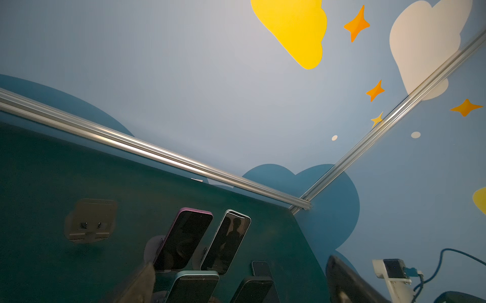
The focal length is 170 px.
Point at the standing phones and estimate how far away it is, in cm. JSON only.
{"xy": [184, 241], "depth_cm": 32.7}
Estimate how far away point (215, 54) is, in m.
0.409
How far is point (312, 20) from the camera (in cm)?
41.4
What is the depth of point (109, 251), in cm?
33.9
